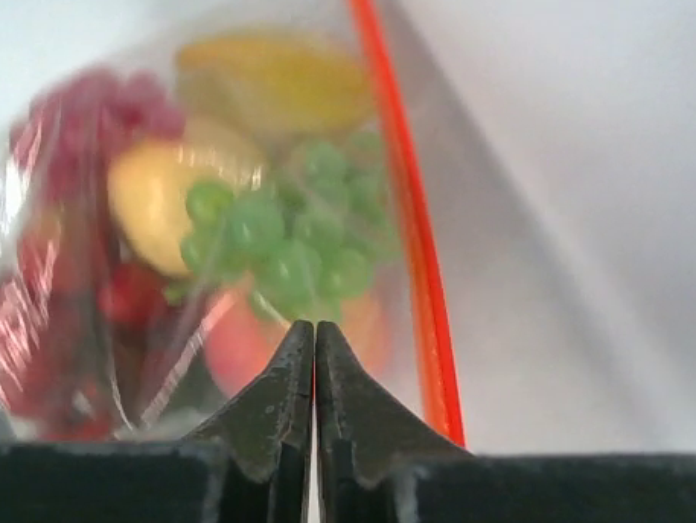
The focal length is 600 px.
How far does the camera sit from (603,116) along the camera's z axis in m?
0.276

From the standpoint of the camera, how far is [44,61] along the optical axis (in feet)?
1.147

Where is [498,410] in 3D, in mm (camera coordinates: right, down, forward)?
(69, 68, 275)

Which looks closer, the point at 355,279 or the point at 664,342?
the point at 355,279

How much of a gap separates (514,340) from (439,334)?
37mm

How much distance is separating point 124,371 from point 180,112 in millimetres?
110

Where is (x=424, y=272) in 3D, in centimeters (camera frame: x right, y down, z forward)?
(3.3, 0.5, 26.4)

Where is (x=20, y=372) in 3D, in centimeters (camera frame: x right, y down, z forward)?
(-13.3, 4.5, 23.4)

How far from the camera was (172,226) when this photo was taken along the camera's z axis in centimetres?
23.5

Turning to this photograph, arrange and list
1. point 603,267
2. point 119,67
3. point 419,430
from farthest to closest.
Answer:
point 119,67
point 603,267
point 419,430

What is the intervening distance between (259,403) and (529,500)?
0.063m

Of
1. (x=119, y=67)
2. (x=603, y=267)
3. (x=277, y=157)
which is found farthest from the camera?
(x=119, y=67)

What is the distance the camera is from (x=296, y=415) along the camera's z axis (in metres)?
0.087

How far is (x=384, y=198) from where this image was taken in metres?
0.259

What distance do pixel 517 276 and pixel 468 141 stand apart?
6.9cm

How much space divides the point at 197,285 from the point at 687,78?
23.2 cm

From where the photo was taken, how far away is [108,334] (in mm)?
239

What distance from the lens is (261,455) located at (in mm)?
71

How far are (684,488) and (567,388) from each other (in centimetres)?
25.3

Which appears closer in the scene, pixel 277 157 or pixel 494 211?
pixel 277 157

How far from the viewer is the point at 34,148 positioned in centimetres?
24.8

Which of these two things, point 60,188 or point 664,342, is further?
point 664,342

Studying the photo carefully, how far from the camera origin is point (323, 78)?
0.918 feet
